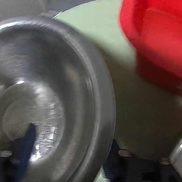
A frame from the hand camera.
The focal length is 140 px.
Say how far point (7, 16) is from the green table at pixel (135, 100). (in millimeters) 1634
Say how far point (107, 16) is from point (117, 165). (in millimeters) 216
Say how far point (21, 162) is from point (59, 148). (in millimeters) 69
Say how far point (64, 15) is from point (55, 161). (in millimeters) 225
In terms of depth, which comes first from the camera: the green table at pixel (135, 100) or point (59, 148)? point (59, 148)
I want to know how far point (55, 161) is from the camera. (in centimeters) 12.0
